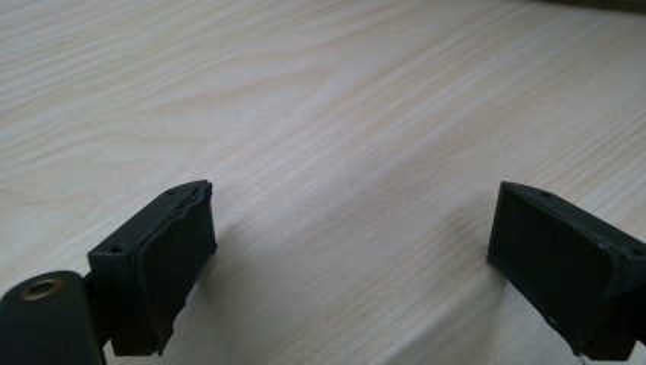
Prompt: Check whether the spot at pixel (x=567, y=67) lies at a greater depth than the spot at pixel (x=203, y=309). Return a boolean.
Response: True

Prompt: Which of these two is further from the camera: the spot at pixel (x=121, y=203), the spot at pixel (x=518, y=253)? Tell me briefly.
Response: The spot at pixel (x=121, y=203) is farther.

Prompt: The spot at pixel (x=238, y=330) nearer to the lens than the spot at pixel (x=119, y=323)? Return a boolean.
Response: False

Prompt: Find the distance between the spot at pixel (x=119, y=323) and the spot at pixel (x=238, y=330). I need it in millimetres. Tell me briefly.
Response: Around 37mm, point to point.

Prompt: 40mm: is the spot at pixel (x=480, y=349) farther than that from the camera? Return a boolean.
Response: True

